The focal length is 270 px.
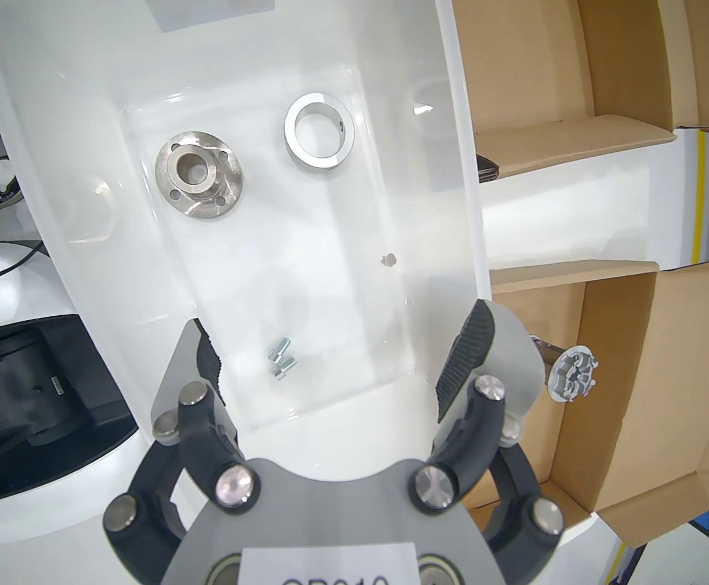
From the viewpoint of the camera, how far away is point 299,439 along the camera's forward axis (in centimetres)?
25.8

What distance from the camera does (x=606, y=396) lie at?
0.900 feet

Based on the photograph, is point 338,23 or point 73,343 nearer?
point 338,23

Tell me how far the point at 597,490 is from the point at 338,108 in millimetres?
499

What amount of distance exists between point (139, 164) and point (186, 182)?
0.133ft

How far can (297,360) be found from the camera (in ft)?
0.796

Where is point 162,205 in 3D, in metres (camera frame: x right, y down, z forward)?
(-0.136, -0.066, 0.195)

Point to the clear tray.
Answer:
(309, 267)

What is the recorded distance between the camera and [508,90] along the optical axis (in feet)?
0.749

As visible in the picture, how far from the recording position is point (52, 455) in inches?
17.71

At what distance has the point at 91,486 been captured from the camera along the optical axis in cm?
44.7

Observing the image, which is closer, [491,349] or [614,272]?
[491,349]

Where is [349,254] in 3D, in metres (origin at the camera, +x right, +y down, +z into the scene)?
(0.004, -0.033, 0.232)

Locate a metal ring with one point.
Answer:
[320, 156]

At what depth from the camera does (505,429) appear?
0.251 feet

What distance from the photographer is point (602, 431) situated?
28.0 cm

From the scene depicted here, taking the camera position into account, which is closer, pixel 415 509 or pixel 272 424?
pixel 415 509

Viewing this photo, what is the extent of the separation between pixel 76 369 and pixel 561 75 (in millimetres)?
879

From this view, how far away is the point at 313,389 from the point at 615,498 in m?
0.410

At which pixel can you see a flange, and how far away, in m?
[218, 194], 0.192 m
